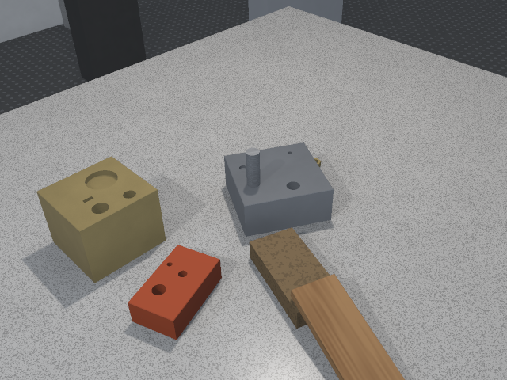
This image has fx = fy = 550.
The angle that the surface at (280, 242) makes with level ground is 0°.
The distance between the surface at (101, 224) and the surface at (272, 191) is 168 millimetres.
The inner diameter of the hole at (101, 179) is 31 millimetres.
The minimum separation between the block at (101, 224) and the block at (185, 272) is 36 millimetres.
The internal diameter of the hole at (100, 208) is 16 millimetres.
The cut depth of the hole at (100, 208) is 10 millimetres.
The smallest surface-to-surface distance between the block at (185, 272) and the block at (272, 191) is 60 millimetres.
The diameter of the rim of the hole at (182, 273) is 8 millimetres.
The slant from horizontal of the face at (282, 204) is 90°.
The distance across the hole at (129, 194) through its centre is 12 millimetres.
